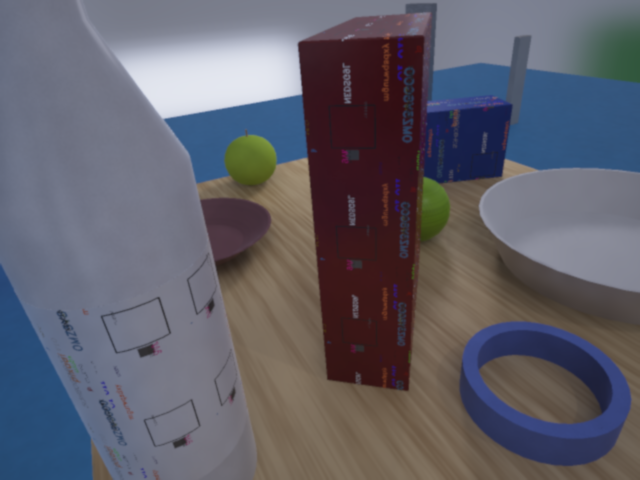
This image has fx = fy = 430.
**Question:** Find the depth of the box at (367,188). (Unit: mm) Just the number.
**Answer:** 227

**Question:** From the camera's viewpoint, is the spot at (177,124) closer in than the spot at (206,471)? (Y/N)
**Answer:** N

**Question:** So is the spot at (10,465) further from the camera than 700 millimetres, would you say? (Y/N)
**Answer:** Y

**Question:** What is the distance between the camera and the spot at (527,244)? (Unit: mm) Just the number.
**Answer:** 437

